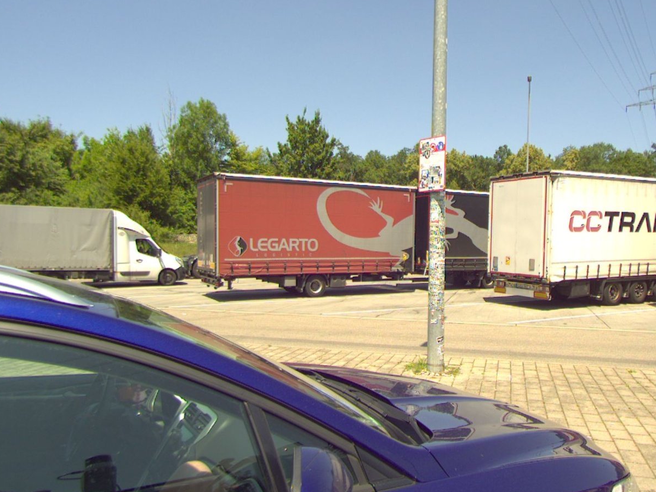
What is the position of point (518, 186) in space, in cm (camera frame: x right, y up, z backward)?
(587, 176, -1632)

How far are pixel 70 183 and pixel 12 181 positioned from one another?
13.4ft

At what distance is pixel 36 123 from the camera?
46.1 m

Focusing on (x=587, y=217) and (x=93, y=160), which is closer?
(x=587, y=217)

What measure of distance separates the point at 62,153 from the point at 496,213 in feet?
132

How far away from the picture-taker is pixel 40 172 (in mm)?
41497

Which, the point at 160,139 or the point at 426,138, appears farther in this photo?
the point at 160,139

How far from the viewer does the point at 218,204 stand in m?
17.6

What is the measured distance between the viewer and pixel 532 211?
15.8m

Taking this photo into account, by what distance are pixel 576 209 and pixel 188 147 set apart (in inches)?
1243

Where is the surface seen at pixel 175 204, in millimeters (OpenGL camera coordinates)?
(-11357, 2952, -41591)

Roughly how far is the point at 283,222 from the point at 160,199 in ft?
74.9

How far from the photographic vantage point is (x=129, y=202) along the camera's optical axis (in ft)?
123

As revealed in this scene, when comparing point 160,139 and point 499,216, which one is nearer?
point 499,216

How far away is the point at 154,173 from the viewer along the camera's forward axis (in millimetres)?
38389

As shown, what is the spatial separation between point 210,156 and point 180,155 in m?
2.45

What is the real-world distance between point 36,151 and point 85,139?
5.51m

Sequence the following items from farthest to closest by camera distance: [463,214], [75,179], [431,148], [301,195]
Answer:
[75,179] > [463,214] > [301,195] > [431,148]

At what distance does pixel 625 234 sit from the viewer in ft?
55.8

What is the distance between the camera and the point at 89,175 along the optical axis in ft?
141

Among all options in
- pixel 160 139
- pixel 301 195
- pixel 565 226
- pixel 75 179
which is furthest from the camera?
pixel 160 139

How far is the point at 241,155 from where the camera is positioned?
4497cm

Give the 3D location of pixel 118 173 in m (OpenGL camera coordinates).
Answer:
(-14.13, 4.67, -37.86)
